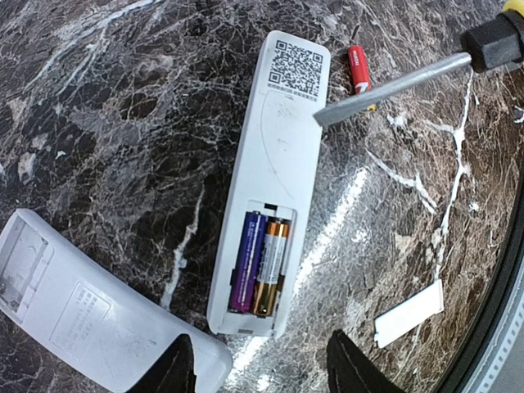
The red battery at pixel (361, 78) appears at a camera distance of 5.9 inches.
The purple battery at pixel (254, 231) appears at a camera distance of 4.7 inches.
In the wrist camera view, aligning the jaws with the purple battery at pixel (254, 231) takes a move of 0.1 inches left and 1.0 inches up.
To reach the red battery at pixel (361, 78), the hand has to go right.
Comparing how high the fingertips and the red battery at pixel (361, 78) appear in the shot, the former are lower.
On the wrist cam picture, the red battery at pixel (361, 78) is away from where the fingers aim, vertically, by 3.6 inches up.
